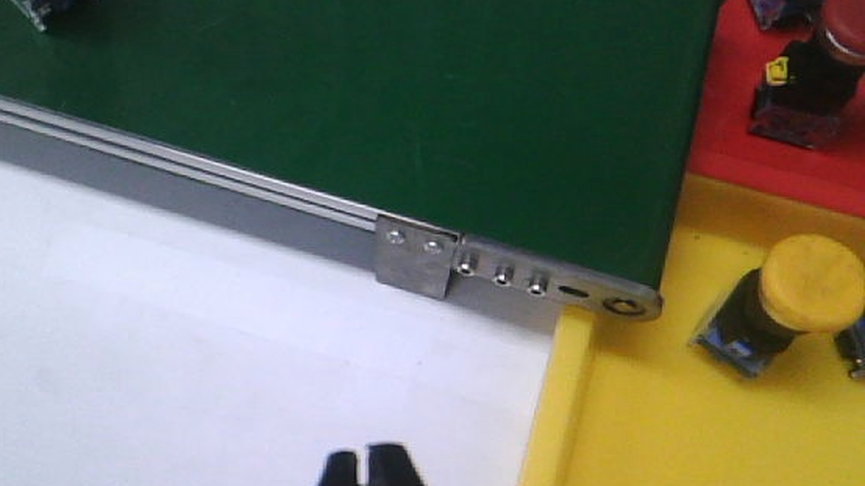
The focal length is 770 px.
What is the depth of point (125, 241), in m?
0.376
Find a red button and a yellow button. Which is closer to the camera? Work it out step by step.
Red button: at (842, 11), depth ≈ 32.0 cm
Yellow button: at (811, 274), depth ≈ 28.3 cm
Compare the depths: 28.3 < 32.0
Closer to the camera: yellow button
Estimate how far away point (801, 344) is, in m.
0.352
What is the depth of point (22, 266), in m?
0.372
